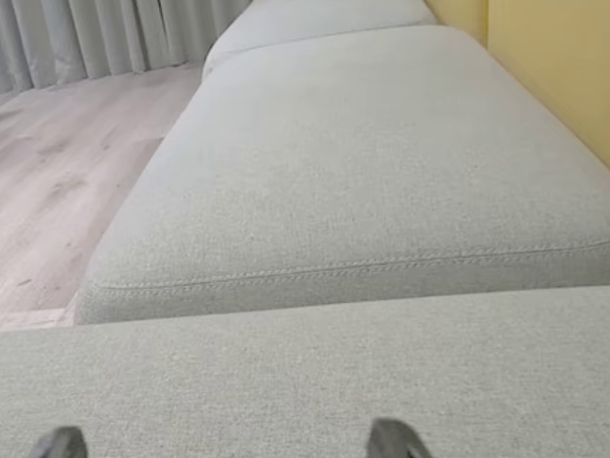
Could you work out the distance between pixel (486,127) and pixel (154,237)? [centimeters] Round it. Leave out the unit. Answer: 41
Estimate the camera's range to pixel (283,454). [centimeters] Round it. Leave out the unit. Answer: 33
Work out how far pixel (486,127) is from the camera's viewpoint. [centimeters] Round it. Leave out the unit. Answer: 88
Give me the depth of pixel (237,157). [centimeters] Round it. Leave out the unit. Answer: 87
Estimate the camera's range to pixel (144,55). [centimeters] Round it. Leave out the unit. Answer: 381
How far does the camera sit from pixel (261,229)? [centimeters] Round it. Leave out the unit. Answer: 70
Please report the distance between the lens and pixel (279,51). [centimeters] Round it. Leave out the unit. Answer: 147
